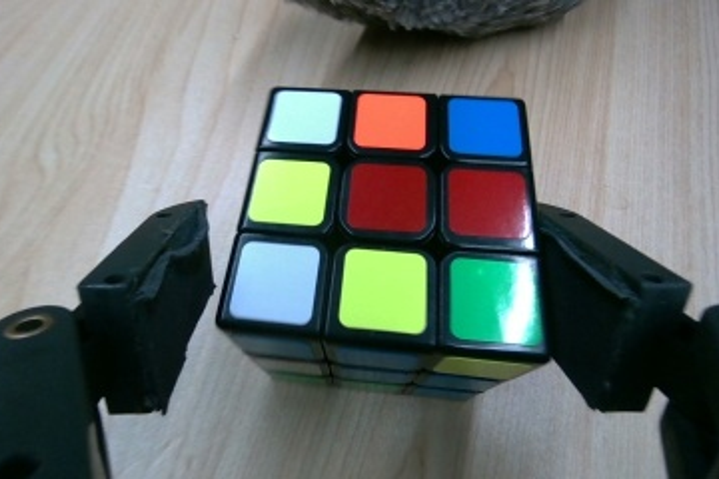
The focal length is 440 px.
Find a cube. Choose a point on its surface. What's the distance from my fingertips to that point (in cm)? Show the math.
Where the fingertips would meet: at (368, 247), depth: about 11.2 cm
Cube: at (386, 214), depth: about 8.0 cm
Forward = object depth - fingertip depth = 8.0 - 11.2 = -3.2 cm
Right of the fingertips: about 0.1 cm
Down from the fingertips: about -0.7 cm
Distance = sqrt(forward^2 + right^2 + down^2) = sqrt((-3.2)^2 + 0.1^2 + (-0.7)^2) = 3.3 cm
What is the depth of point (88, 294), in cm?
6.7
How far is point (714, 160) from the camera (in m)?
0.147
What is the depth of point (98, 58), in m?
0.187
